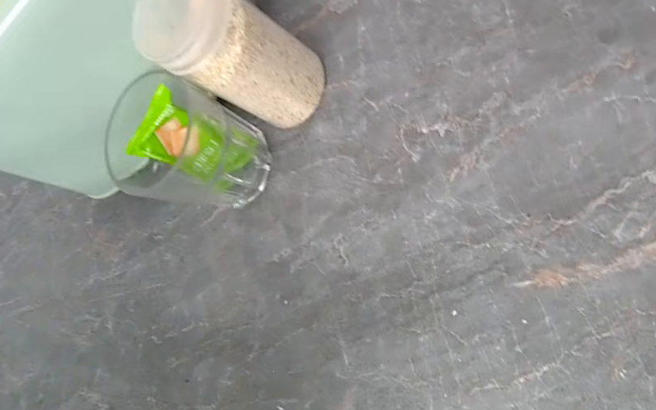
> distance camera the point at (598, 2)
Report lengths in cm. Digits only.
33.1
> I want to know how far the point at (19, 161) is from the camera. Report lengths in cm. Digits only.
47.3
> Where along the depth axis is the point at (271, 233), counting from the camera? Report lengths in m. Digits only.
0.449
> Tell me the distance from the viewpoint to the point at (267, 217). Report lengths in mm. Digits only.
454
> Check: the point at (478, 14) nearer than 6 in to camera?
no
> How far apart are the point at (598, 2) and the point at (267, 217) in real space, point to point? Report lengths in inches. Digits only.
11.1
